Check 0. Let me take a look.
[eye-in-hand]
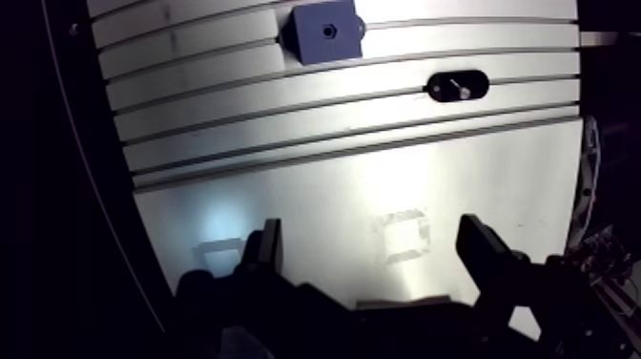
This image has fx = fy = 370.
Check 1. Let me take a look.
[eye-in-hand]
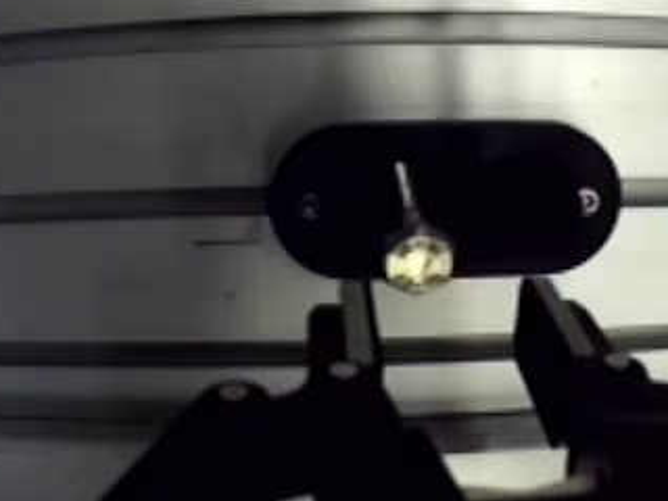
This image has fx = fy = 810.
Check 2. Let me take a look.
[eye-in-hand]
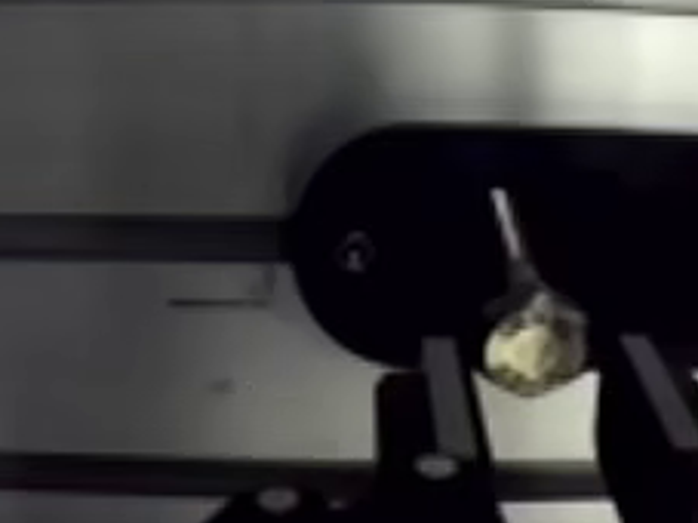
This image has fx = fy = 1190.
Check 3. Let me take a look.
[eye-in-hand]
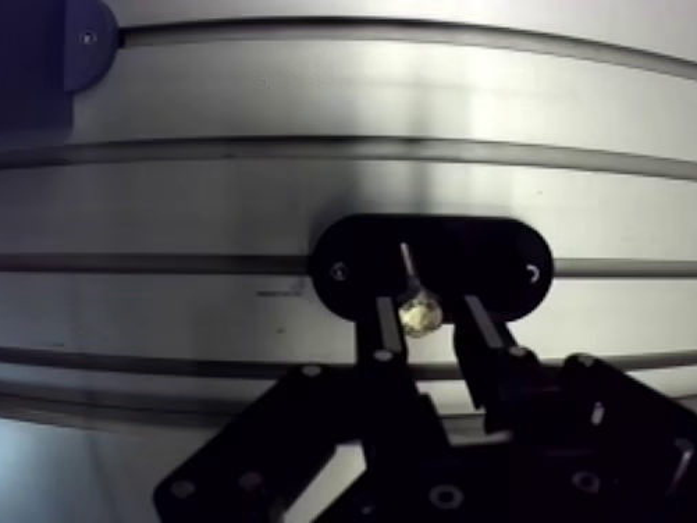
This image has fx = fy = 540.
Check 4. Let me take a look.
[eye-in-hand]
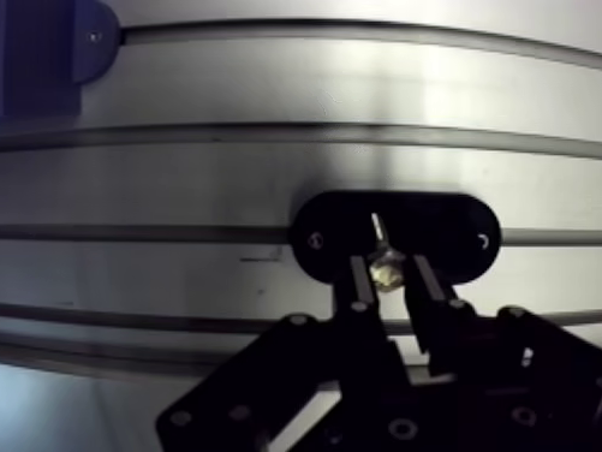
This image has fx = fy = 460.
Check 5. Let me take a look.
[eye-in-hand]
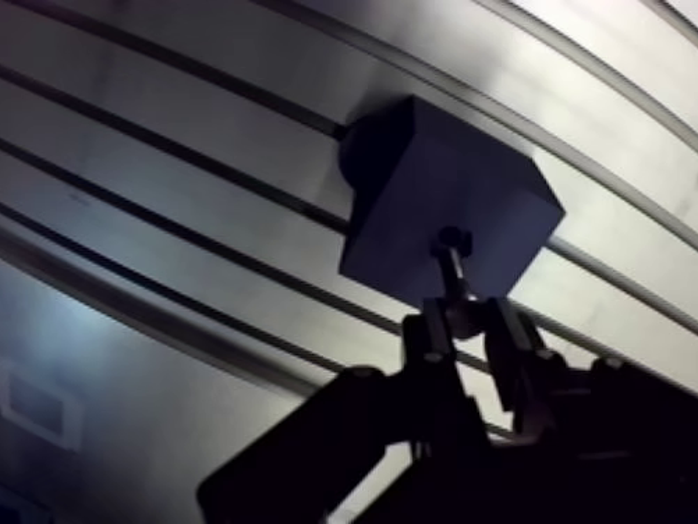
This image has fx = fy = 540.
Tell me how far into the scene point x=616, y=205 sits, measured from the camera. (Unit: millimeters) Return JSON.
{"answer_mm": 281}
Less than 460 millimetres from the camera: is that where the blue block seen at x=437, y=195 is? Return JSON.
{"answer": true}
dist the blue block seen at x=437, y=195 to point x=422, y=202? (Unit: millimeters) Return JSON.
{"answer_mm": 7}
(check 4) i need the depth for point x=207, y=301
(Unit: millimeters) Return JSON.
{"answer_mm": 234}
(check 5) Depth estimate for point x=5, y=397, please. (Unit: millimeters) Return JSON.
{"answer_mm": 414}
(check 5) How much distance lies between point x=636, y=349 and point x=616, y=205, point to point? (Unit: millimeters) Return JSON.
{"answer_mm": 115}
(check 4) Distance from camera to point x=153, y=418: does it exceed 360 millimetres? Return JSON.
{"answer": false}
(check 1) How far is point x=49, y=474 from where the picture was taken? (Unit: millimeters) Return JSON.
{"answer_mm": 254}
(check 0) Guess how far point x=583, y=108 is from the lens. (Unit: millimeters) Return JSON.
{"answer_mm": 529}
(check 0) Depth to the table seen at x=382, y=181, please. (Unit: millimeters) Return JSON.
{"answer_mm": 551}
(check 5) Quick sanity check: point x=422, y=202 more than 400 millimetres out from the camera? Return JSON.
{"answer": false}
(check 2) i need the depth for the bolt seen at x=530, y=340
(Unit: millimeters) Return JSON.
{"answer_mm": 182}
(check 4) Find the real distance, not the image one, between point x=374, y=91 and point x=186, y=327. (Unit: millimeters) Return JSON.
{"answer_mm": 156}
